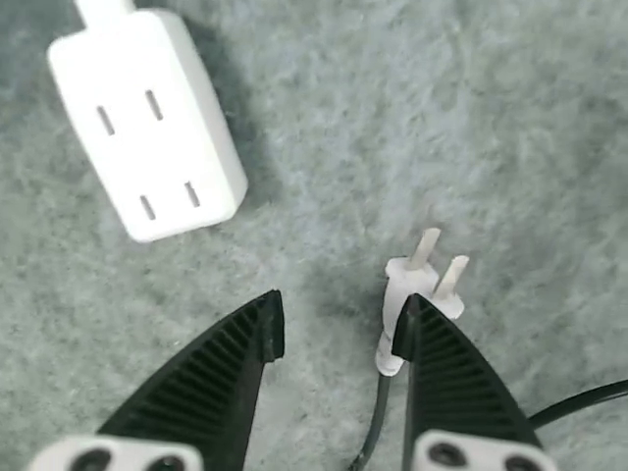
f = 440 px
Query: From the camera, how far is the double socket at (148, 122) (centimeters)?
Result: 9.9cm.
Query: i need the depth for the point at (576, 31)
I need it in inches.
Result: 4.3in.
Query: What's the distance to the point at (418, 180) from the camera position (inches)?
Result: 4.9in.
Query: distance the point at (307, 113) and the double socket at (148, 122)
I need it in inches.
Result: 1.6in.
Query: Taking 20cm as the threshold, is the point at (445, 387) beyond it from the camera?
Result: No.
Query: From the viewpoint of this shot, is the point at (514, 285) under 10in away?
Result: Yes.
